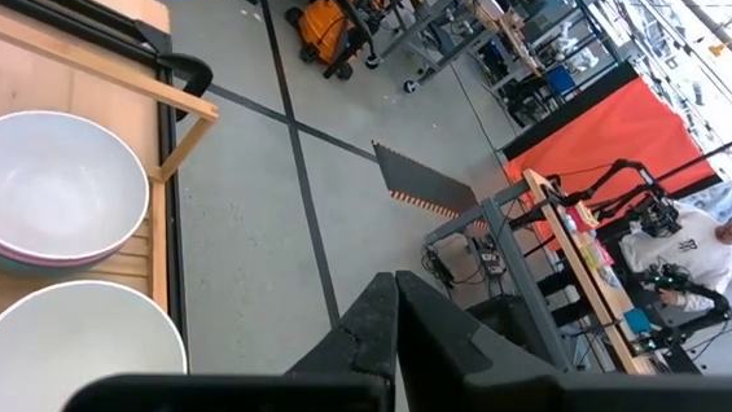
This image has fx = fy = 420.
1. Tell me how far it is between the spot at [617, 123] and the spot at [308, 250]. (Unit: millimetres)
Approximately 3873 millimetres.
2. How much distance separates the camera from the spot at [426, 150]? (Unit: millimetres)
I'd say 3684 millimetres.
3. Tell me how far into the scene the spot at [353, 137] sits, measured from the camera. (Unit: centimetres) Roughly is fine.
I'd estimate 287 centimetres.
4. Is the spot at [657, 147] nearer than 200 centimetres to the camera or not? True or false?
False.
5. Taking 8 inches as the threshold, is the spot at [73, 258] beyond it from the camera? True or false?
True.
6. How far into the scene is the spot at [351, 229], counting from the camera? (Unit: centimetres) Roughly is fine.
Maybe 231 centimetres.
